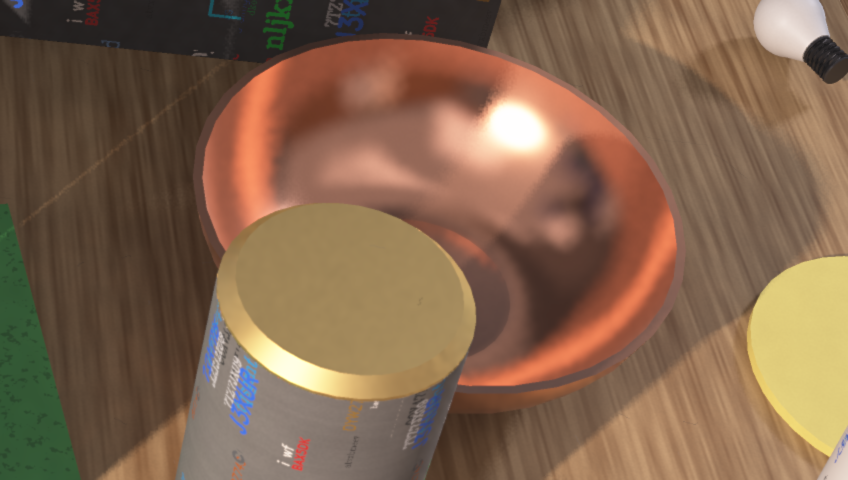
Say the depth of the bowl located at (473, 183). Use centimeters. Answer in a sentence.
The camera's distance to the bowl located at (473, 183) comes out to 71.3 centimetres.
Compute the depth of the bulb located at (800, 36) in camera coordinates. Use centimeters. Answer in a sentence.
The distance between the lens and the bulb located at (800, 36) is 79.8 centimetres.
What distance separates the point at (447, 181) from the camera in centimeters? Answer in a sentence.
The camera is separated from the point at (447, 181) by 71.3 centimetres.
What's the camera's distance to the point at (83, 8) in centimeters? Answer in a sentence.
Measured from the camera, the point at (83, 8) is 72.3 centimetres away.
